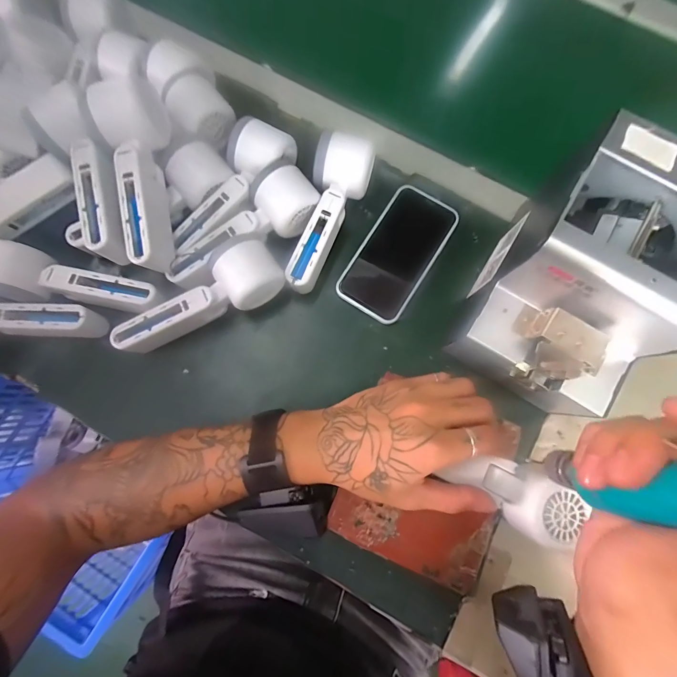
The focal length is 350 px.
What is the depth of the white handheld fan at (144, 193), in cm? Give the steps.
Opposite edges: (116, 76), (168, 270)
Physical size: about 18.2 cm
Size in the image = sqrt((168 - 116)^2 + (270 - 76)^2) = 201 px
Depth = focal length * physical size / size in the image = 350 * 18.2 / 201 = 31.7 cm
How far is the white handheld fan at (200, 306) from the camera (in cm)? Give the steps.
Opposite edges: (117, 349), (266, 247)
Physical size: about 18.0 cm
Size in the image = sqrt((266 - 117)^2 + (349 - 247)^2) = 181 px
Depth = focal length * physical size / size in the image = 350 * 18.0 / 181 = 34.8 cm
